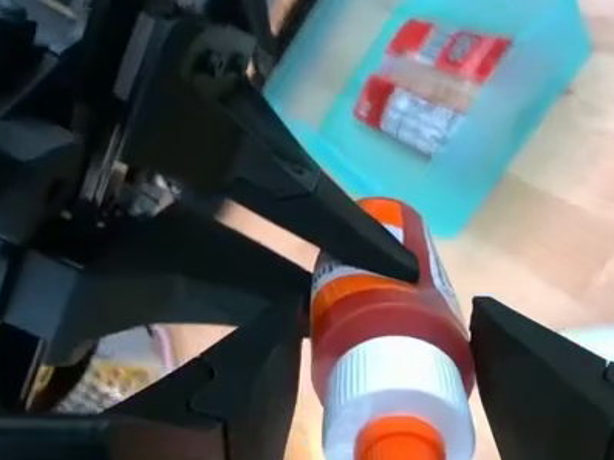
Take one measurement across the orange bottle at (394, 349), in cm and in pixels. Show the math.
True span ≈ 3.2 cm
Edge pixels: (311, 352), (468, 348)
Span in the image = √((468 − 311)² + (352 − 348)²) = 157 px
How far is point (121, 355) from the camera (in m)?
0.55
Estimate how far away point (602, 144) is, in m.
0.30
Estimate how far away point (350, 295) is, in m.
0.11
